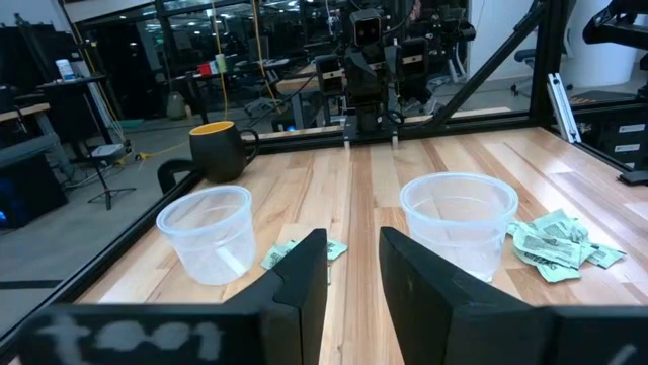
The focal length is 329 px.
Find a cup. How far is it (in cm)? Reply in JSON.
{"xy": [457, 223], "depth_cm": 26.8}
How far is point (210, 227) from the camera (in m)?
0.329
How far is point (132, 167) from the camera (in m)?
3.855
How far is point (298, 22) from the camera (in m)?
4.086
